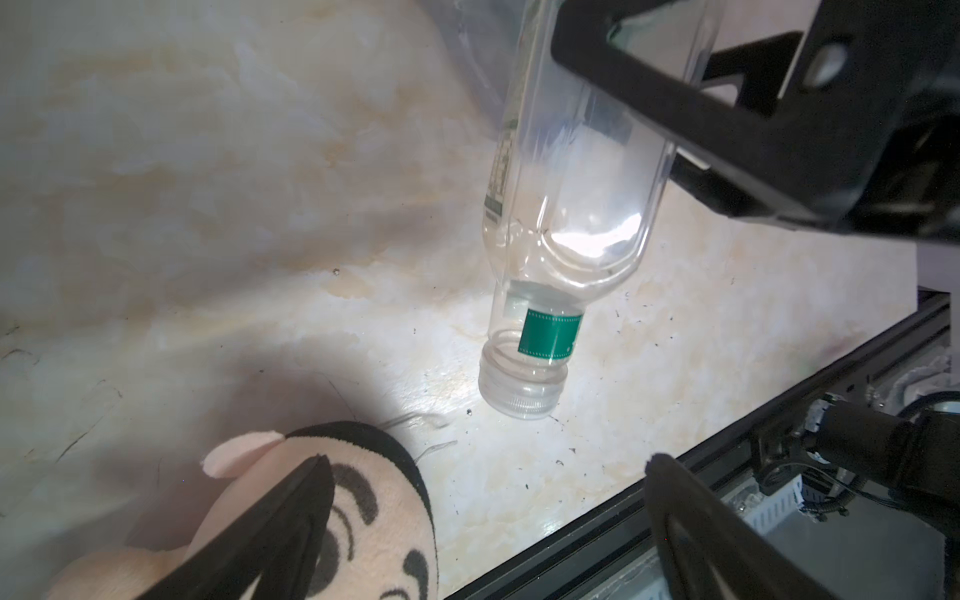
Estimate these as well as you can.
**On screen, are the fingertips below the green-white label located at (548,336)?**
Yes.

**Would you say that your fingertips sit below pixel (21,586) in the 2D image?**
No.

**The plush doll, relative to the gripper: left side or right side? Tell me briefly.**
Left!

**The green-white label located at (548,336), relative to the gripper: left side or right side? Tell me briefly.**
Right!

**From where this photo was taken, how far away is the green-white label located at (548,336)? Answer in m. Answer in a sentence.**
Its depth is about 0.129 m.

